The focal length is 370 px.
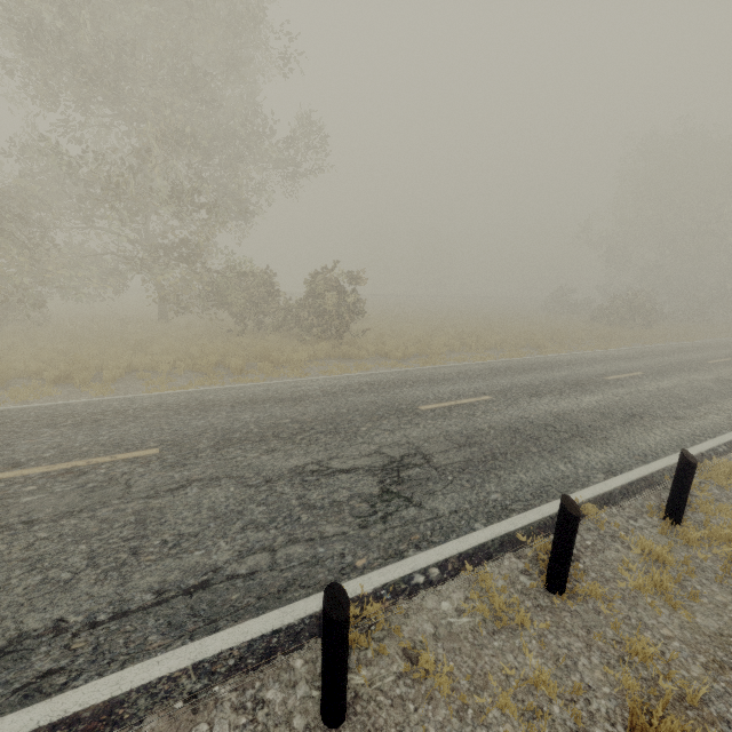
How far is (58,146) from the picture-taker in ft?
35.4

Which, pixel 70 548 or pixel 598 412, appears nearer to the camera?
pixel 70 548

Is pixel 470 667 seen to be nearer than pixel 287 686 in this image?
No

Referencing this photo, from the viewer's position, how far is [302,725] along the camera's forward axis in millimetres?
2623

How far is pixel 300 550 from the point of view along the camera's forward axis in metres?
4.01

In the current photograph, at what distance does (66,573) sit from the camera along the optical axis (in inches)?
139

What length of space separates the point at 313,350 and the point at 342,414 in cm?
700

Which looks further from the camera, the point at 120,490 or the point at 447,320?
the point at 447,320

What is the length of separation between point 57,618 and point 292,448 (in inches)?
134

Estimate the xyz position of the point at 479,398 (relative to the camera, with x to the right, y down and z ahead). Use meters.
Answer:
(2.86, 0.82, 9.19)

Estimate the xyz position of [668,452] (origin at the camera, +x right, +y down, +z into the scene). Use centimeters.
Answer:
(571, 163, 691)

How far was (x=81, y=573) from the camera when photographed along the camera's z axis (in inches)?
140

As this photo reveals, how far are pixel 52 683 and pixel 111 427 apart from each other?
4815mm

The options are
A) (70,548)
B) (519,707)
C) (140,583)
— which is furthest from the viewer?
(70,548)

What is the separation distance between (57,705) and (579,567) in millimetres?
4826

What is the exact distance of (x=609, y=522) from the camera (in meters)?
5.01

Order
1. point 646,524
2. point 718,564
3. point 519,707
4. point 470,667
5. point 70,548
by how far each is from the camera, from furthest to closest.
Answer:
1. point 646,524
2. point 718,564
3. point 70,548
4. point 470,667
5. point 519,707

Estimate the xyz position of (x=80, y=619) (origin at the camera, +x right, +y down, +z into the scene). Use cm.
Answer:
(-243, 216, 312)

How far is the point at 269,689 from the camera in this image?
2822mm

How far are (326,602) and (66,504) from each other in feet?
13.0

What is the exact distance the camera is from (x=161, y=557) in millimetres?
3795

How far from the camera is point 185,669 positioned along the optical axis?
2.83 m
